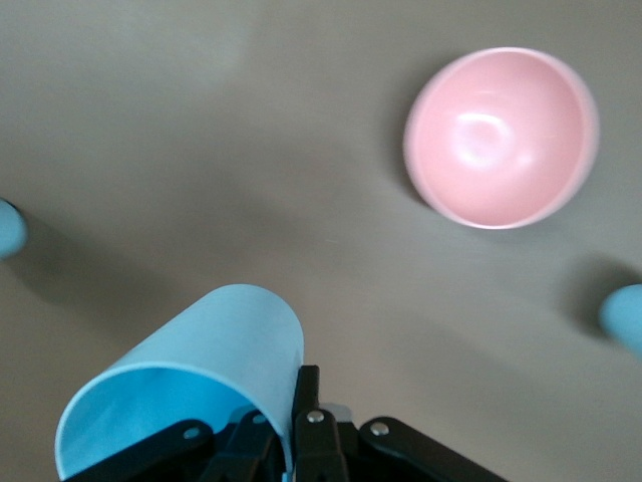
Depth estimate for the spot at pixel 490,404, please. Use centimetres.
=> 38.5
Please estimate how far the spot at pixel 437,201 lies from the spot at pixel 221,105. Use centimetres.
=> 21.6
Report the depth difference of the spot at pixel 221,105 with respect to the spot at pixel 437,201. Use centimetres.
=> 5.4
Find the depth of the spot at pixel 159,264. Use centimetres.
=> 39.3
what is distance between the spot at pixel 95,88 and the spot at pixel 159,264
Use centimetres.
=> 17.9
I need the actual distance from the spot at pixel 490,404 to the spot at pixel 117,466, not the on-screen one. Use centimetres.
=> 37.7
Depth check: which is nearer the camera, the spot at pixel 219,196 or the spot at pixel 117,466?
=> spot at pixel 117,466
